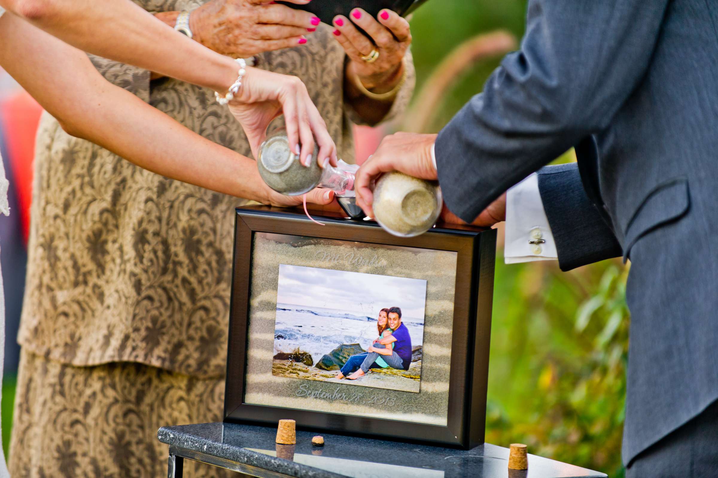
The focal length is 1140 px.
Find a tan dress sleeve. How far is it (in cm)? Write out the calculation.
Pixel: (398, 101)
Edges: (359, 124), (415, 77)
Apparent size = sqrt((415 - 359)^2 + (124 - 77)^2) = 73 px
Real size: about 10.8 cm
Distance from the camera = focal length * real size / apparent size = 1140 * 10.8 / 73 = 168.7 cm
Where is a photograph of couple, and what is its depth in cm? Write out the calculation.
Pixel: (350, 327)
Edges: (276, 315), (421, 340)
Apparent size = sqrt((421 - 276)^2 + (340 - 315)^2) = 147 px
Real size: about 16.3 cm
Distance from the camera = focal length * real size / apparent size = 1140 * 16.3 / 147 = 126.4 cm
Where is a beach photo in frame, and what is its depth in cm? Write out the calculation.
Pixel: (349, 331)
Edges: (232, 299), (487, 355)
Apparent size = sqrt((487 - 232)^2 + (355 - 299)^2) = 261 px
Real size: about 28.9 cm
Distance from the camera = focal length * real size / apparent size = 1140 * 28.9 / 261 = 126.2 cm
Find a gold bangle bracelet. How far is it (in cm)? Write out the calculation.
Pixel: (381, 94)
Edges: (357, 88), (406, 81)
Apparent size = sqrt((406 - 357)^2 + (88 - 81)^2) = 49 px
Real size: about 7.1 cm
Distance from the camera = focal length * real size / apparent size = 1140 * 7.1 / 49 = 165.2 cm
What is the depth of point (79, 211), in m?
1.564
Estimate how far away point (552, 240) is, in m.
1.328
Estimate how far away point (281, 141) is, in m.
1.215
